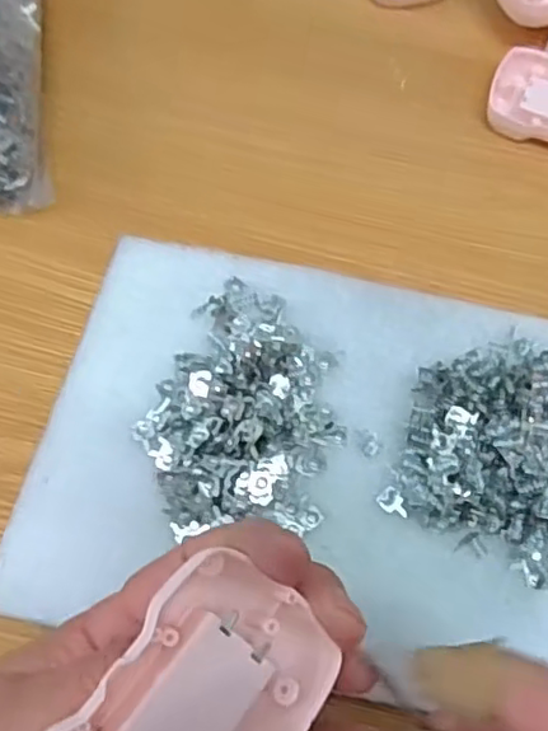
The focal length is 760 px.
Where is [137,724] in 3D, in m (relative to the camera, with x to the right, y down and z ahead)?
(-0.033, 0.088, 0.183)

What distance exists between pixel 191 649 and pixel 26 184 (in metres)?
0.274

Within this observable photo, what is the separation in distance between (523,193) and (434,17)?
13.4 cm

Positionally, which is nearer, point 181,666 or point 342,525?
point 181,666

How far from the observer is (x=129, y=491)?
0.323 meters

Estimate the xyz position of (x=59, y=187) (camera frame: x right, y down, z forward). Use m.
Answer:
(-0.109, -0.089, 0.398)

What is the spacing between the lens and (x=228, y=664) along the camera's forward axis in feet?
0.635

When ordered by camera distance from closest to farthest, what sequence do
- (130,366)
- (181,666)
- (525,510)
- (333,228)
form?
1. (181,666)
2. (525,510)
3. (130,366)
4. (333,228)

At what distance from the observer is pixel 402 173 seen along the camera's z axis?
41.2 cm

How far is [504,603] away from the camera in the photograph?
1.005ft

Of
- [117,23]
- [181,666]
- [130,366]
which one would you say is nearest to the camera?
[181,666]

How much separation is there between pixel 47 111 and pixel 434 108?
8.28 inches

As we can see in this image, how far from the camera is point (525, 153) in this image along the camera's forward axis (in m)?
0.417

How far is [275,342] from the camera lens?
348 mm

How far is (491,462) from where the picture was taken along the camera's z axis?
0.311 meters

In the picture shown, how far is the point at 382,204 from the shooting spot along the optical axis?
40.4 centimetres

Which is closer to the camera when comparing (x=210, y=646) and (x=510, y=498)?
(x=210, y=646)

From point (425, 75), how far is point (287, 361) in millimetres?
211

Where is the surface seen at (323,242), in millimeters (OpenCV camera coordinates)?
(26, -62, 392)

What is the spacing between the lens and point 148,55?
44.3cm

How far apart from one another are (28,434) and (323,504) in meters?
0.138

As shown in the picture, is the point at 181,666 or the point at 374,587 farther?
the point at 374,587

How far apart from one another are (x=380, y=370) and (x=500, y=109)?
0.575 ft
